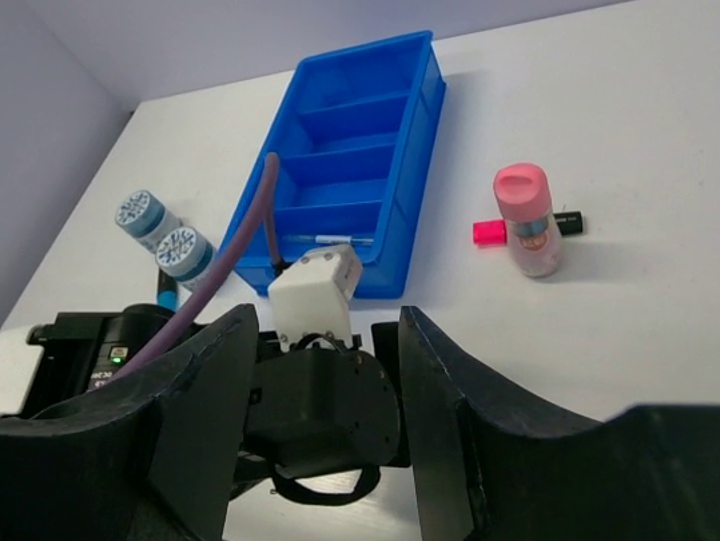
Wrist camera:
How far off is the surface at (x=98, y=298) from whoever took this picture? 75.9 cm
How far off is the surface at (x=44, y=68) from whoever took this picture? 93.0 cm
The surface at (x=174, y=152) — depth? 89.4 cm
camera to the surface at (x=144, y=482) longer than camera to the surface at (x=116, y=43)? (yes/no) no
